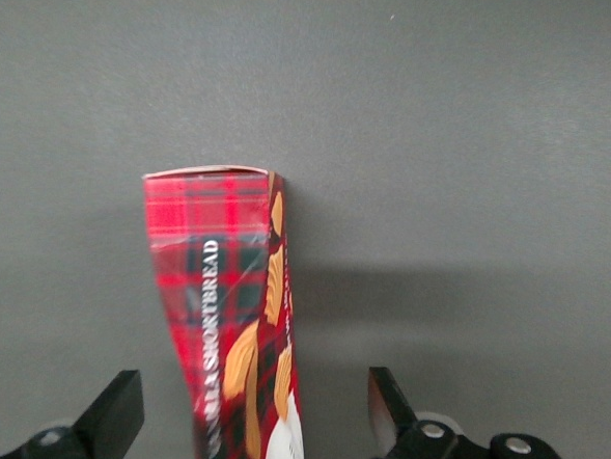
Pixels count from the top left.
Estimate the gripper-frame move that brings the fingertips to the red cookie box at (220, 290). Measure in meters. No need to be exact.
Left by 0.01 meters; up by 0.04 meters; back by 0.03 meters
